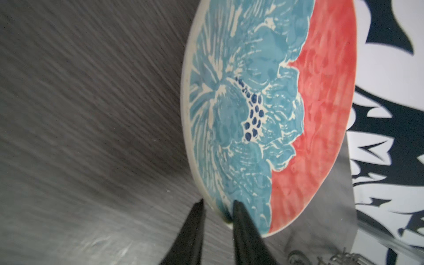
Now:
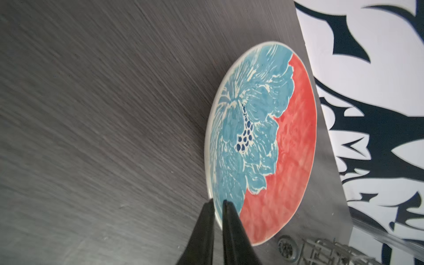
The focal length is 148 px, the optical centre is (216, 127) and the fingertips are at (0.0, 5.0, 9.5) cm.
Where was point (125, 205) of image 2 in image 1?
[99, 240]
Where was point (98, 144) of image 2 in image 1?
[54, 159]
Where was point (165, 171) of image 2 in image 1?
[159, 191]
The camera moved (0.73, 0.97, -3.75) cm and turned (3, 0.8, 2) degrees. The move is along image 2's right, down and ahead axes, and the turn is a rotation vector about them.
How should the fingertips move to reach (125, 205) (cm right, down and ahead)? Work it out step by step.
In image 1: (99, 240)
Lens distortion: small
Corrected for the turn = (99, 240) rotated by (-3, -0.8, -2) degrees = (95, 259)
Disparity in y = 259 - 205 = 54 px
Pixels from centre = 259 - 127 = 132 px
Depth = (focal length × move down - pixels from centre × move ahead) / disparity = (148 × 0.97 - 132 × (-3.75)) / 54 = (143.56 - (-495)) / 54 = 638.56 / 54 = 11.8 cm
Right of the camera ≈ -7.2 cm
Down from the camera ≈ 5.8 cm
From the fingertips = (right, down, depth) - fingertips = (-7.2, 5.8, 11.8) - (0.0, 5.0, 9.5) = (-7.2, 0.8, 2.3) cm
Between the fingers? no
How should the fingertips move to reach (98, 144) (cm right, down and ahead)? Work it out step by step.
In image 1: (54, 159)
Lens distortion: small
Corrected for the turn = (54, 159) rotated by (-3, -0.8, -2) degrees = (48, 174)
Disparity in x = 48 - 98 = -50 px
Pixels from centre = 48 - 216 = -168 px
Depth = (focal length × move right - pixels from centre × move ahead) / disparity = (148 × 0.73 - (-168) × (-3.75)) / (-50) = (108.04 - 630) / (-50) = -521.96 / (-50) = 10.4 cm
Right of the camera = (x - centre x) × depth / focal length = (98 - 216) × 10.4 / 148 = -8.3 cm
Down from the camera = (y - centre y) × depth / focal length = (144 - 127) × 10.4 / 148 = 1.2 cm
From the fingertips = (right, down, depth) - fingertips = (-8.3, 1.2, 10.4) - (0.0, 5.0, 9.5) = (-8.3, -3.8, 0.9) cm
Between the fingers? no
